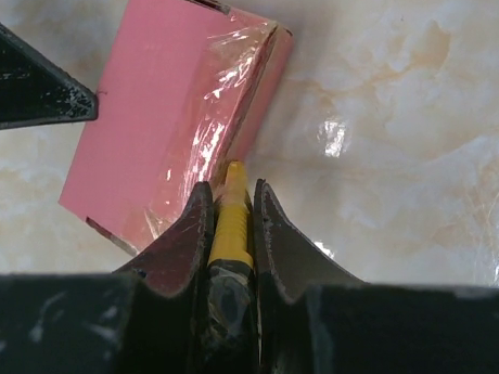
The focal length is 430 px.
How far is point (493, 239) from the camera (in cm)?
18.3
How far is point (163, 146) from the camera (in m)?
0.199
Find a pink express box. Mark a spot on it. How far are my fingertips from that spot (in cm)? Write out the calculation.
Where the fingertips would meet: at (239, 192), depth: about 14.9 cm
Pink express box: at (196, 65), depth: about 19.1 cm
Ahead = object depth - fingertip depth = 19.1 - 14.9 = 4.2 cm
Right of the fingertips: about -2.0 cm
Down from the fingertips: about -5.1 cm
Distance = sqrt(ahead^2 + right^2 + down^2) = sqrt(4.2^2 + (-2.0)^2 + (-5.1)^2) = 6.9 cm
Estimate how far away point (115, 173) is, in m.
0.211
